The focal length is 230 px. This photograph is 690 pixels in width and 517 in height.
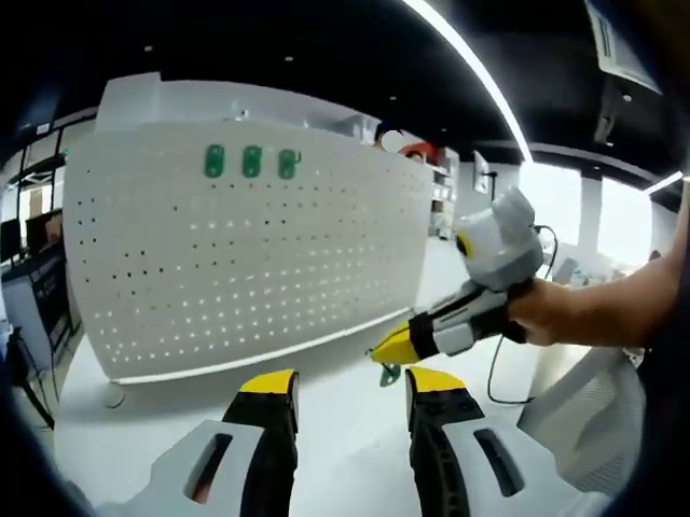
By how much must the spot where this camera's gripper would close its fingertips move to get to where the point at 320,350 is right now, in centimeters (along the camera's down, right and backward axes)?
(11.0, -4.9, -27.5)

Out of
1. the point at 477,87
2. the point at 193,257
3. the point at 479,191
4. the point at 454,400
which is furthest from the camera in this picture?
the point at 477,87

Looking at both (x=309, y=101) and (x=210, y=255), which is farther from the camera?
(x=309, y=101)

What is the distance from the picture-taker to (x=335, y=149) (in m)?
0.34

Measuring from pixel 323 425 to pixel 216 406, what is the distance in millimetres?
152

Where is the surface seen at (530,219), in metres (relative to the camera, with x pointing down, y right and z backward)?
(-0.036, 0.148, -0.140)

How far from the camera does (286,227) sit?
324 millimetres

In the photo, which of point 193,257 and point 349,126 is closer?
point 193,257

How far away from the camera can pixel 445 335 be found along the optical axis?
6.34 inches

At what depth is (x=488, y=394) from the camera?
27.5 cm

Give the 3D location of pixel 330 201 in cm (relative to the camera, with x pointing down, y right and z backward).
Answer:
(-9.9, -2.9, -35.7)

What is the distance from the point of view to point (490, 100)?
2344 millimetres

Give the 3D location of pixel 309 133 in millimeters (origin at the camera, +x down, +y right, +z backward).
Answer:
(-196, -58, -301)

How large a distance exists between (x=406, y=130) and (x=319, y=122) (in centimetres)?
191.1

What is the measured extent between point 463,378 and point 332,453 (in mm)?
252

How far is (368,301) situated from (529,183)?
5.50 metres

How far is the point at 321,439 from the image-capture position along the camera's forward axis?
216 millimetres

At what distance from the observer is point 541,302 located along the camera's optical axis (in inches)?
5.44

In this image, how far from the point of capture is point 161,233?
21.4 cm

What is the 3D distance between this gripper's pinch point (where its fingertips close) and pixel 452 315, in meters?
0.10

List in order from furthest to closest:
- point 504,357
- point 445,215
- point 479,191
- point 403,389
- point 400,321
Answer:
point 445,215 > point 479,191 > point 400,321 > point 504,357 > point 403,389

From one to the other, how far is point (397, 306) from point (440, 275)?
0.45m

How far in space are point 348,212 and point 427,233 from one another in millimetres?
254

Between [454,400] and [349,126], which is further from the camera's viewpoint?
[349,126]

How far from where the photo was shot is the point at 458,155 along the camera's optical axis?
4.60 m

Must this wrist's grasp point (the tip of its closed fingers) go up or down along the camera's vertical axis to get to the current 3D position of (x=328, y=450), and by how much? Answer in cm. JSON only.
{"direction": "down", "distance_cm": 16.8}

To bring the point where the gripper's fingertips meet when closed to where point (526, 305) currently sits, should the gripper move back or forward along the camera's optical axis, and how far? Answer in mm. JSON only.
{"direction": "forward", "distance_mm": 18}
